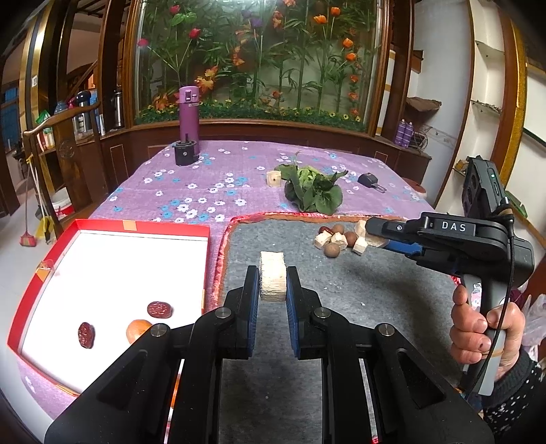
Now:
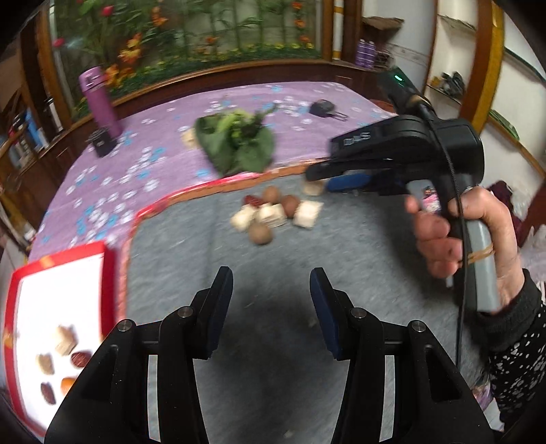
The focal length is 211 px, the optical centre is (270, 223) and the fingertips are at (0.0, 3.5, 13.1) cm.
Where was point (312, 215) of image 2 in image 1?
[365, 245]
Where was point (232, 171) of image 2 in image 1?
[310, 210]
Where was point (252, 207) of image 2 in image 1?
[328, 232]
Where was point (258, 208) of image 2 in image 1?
[332, 234]
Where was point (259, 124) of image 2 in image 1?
[333, 183]
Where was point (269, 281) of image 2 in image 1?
[335, 279]
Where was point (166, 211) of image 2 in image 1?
[261, 222]
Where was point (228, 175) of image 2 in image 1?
[307, 211]
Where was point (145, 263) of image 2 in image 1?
[244, 251]
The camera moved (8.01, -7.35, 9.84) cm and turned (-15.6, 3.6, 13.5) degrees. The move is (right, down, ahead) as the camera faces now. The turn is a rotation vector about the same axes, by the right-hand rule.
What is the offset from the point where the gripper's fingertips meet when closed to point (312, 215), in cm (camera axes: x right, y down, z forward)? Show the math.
Match in image 1: (365, 245)
Lens distortion: small
Without the rotation = (365, 245) rotated by (15.6, -3.6, -13.5) degrees = (347, 166)
Disparity in y = 166 - 215 = -49 px
Pixels from centre = 166 - 223 = -57 px
Depth = (focal length * move down - pixels from centre * move ahead) / disparity = (211 * (-7.35) - (-57) * 9.84) / (-49) = (-1550.85 - (-560.88)) / (-49) = -989.97 / (-49) = 20.2 cm
Right of the camera: about 4.2 cm
Down from the camera: about -0.8 cm
Offset = (right, down, depth) - fingertips = (4.2, -0.8, 20.2) - (0.0, 3.5, 13.1) = (4.2, -4.3, 7.1) cm
Is that point where the fingertips would close? no
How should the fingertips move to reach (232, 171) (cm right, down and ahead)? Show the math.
Match in image 1: (310, 210)
Lens distortion: small
Without the rotation = (310, 210) rotated by (15.6, -3.6, -13.5) degrees = (287, 143)
Disparity in x = 287 - 232 = 55 px
Pixels from centre = 287 - 270 = 17 px
Depth = (focal length * move right - pixels from centre * move ahead) / disparity = (211 * 8.01 - 17 * 9.84) / 55 = (1690.11 - 167.28) / 55 = 1522.83 / 55 = 27.7 cm
Right of the camera: about -5.0 cm
Down from the camera: about -7.0 cm
Offset = (right, down, depth) - fingertips = (-5.0, -7.0, 27.7) - (0.0, 3.5, 13.1) = (-5.0, -10.5, 14.6) cm
Is that point where the fingertips would close? no
